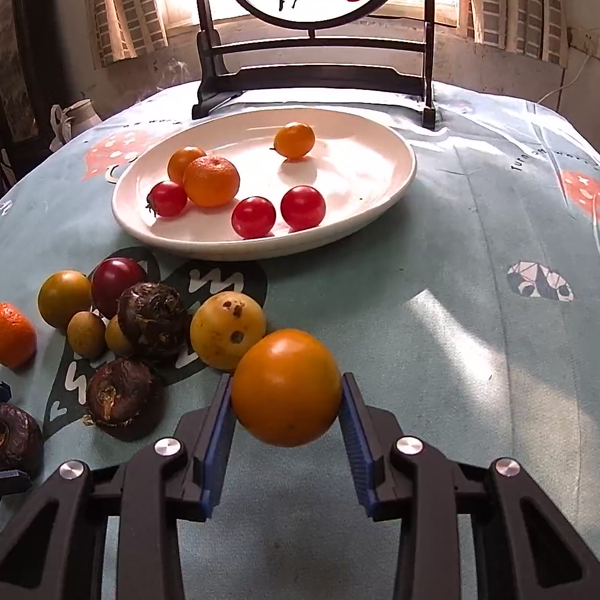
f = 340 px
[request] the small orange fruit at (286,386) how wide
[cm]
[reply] 3.8 centimetres
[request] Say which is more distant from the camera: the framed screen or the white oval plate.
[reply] the framed screen
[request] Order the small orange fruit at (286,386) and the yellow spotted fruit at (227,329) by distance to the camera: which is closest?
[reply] the small orange fruit
